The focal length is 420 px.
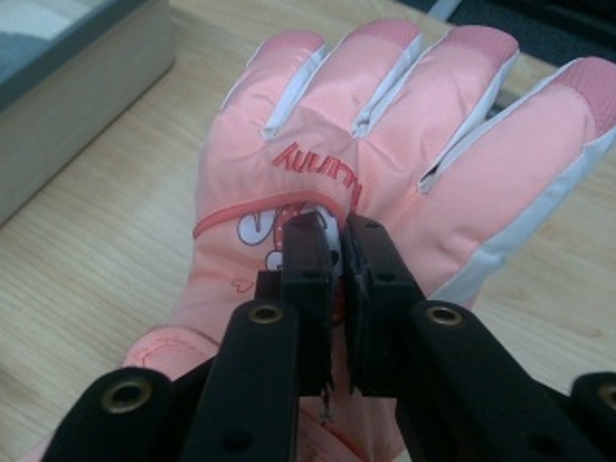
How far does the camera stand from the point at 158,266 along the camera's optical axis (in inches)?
10.24

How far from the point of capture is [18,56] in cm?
30.1

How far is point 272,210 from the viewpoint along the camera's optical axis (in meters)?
0.132

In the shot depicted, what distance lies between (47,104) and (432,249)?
239 millimetres

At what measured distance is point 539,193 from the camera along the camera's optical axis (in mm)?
110

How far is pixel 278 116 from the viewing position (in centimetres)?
14.8

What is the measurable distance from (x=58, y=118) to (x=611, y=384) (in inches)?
11.52

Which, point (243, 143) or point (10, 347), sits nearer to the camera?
point (243, 143)

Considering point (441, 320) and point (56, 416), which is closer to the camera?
point (441, 320)

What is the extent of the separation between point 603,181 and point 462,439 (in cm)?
36.6

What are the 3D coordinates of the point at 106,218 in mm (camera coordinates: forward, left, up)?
(272, 134, 8)

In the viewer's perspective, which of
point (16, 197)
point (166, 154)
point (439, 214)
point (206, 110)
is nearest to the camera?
point (439, 214)

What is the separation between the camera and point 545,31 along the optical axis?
57.74 inches

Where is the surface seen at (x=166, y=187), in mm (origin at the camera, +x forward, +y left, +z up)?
(289, 99, 30)

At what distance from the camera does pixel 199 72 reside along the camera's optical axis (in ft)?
1.145

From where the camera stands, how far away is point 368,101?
0.144 metres

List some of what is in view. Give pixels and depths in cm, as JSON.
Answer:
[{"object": "pink padded glove", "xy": [380, 145], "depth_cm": 13.5}]

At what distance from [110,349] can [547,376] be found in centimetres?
25.8
